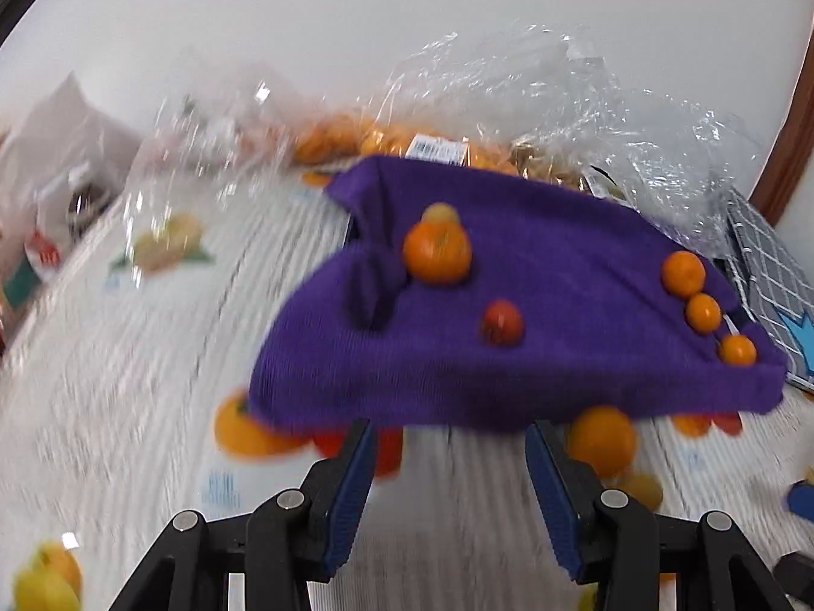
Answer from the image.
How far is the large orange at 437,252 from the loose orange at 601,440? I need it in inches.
roughly 5.2 inches
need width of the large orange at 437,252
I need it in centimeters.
roughly 4.0 centimeters
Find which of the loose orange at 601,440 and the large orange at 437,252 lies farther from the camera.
the large orange
